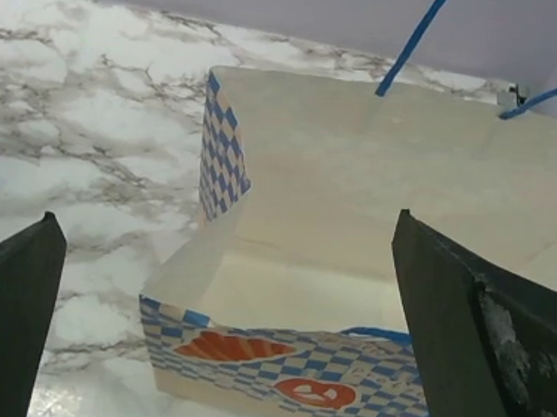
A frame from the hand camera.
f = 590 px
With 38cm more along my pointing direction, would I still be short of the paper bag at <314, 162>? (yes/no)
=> No.
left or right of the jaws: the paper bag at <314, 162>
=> Right for the paper bag at <314, 162>.
